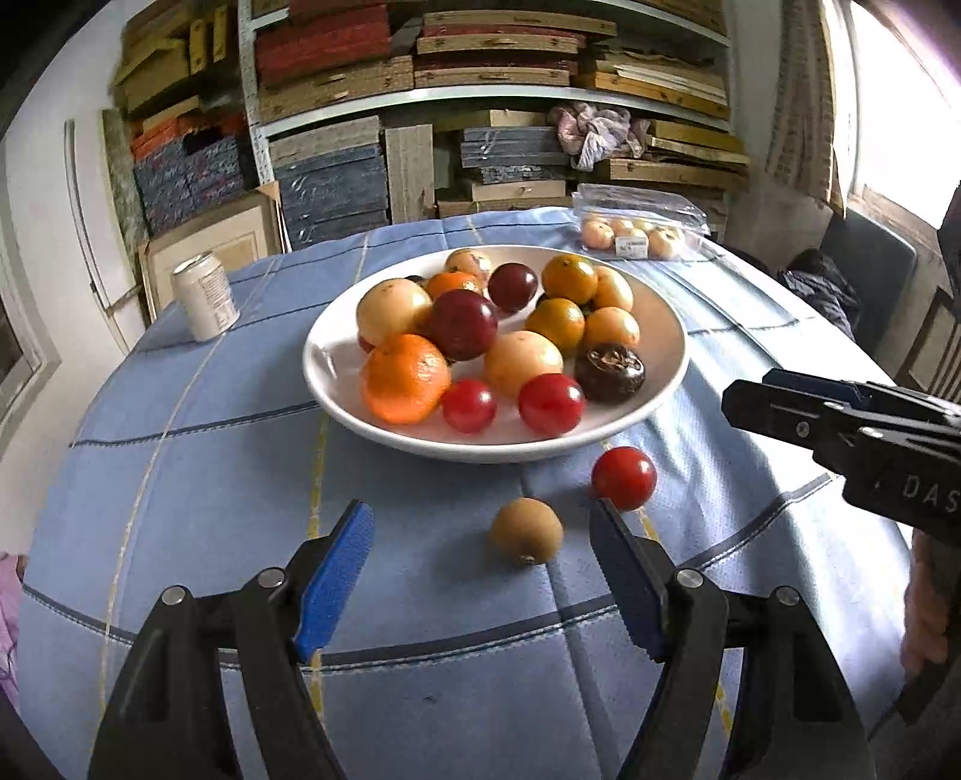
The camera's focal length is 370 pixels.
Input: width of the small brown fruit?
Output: 29mm.
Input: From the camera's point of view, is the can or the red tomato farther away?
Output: The can.
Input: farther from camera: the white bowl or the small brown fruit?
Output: The white bowl.
